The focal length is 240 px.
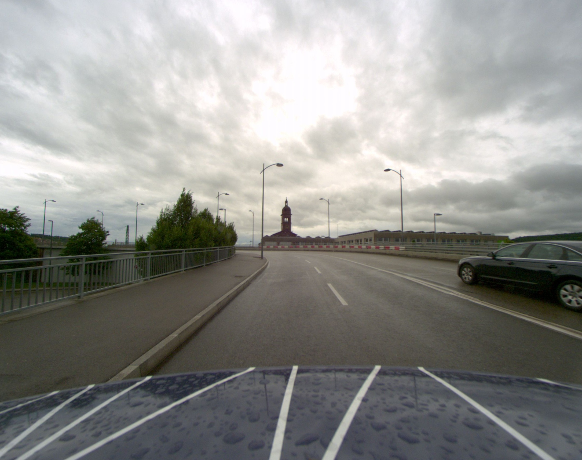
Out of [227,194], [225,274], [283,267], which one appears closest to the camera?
[225,274]

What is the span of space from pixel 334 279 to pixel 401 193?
18.0 meters

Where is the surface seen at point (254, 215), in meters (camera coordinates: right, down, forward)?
(-7.94, -3.19, 54.61)

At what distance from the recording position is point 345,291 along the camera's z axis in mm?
7751

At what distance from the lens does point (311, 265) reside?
54.1ft

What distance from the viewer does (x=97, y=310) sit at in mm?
5294

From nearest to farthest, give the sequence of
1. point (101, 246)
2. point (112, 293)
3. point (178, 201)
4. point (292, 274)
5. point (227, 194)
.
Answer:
point (112, 293) < point (292, 274) < point (178, 201) < point (227, 194) < point (101, 246)

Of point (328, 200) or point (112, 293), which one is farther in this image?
point (328, 200)

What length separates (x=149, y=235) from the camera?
13.3 metres

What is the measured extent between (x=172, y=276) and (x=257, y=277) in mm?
3820

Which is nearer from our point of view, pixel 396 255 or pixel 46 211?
pixel 396 255

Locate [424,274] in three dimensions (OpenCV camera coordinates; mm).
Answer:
(6053, 2021, 10824)

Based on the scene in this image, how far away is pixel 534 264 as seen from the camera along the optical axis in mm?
5615

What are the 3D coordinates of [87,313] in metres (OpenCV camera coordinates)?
(-4.19, 1.73, 5.05)

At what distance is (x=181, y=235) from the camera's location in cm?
1198

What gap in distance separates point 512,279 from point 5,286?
35.0ft

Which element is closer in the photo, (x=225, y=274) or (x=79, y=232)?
(x=225, y=274)

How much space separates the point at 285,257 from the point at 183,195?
1364 cm

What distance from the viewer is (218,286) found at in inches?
331

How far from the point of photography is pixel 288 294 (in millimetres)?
7765

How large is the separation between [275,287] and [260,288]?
0.55 m

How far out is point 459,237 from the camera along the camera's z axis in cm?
6751

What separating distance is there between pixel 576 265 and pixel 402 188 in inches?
836
